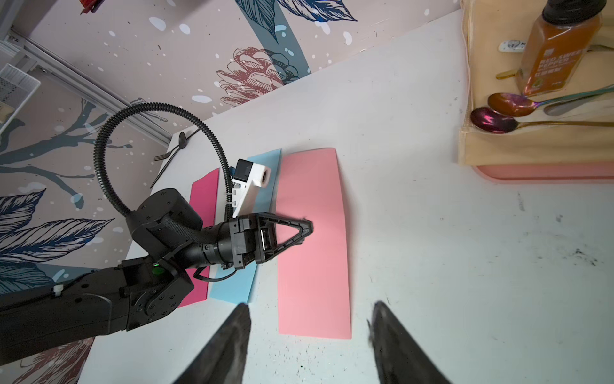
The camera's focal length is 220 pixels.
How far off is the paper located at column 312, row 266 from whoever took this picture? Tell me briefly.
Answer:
331 mm or so.
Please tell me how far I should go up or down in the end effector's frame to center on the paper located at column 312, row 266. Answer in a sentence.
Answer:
Go 158 mm down.
